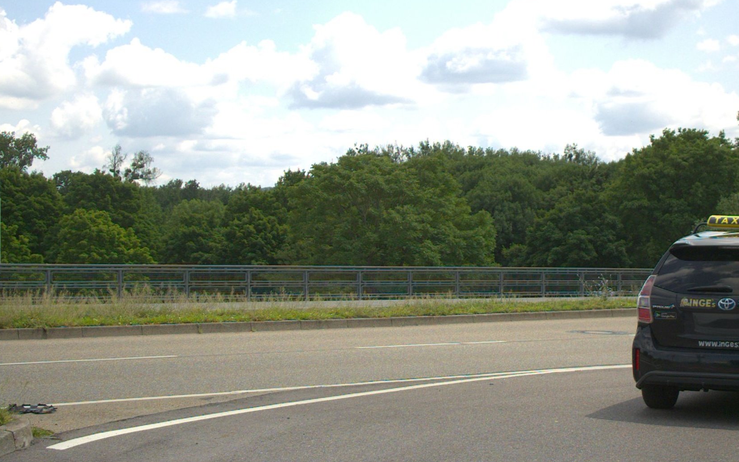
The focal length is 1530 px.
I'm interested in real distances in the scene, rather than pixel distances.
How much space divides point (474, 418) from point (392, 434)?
4.04 feet

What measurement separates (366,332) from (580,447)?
1224 cm

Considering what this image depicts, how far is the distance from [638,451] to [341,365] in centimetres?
671

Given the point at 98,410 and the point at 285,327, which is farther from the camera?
the point at 285,327

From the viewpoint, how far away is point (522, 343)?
70.8ft

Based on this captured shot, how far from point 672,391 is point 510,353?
7386mm

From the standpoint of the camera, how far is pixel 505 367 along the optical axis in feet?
56.4

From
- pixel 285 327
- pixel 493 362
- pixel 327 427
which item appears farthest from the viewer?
pixel 285 327

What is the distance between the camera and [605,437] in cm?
1149

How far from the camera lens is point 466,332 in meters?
23.9

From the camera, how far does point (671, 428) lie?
12151 mm

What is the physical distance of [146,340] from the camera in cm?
2078

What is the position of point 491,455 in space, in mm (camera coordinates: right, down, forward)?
(820, 1510, 10341)

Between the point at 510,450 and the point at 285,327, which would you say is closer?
the point at 510,450

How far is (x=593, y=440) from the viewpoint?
1130 centimetres

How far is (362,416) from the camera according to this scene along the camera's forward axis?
1227 centimetres

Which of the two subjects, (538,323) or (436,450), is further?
(538,323)

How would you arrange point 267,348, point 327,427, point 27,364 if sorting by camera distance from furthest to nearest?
point 267,348
point 27,364
point 327,427

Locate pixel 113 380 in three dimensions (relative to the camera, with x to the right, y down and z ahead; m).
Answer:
(-2.43, 1.41, 14.62)

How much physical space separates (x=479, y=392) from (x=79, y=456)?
5439 millimetres

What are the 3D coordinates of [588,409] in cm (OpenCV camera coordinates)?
(186, 151, 1300)

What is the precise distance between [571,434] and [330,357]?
688 centimetres

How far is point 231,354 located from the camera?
18321 millimetres
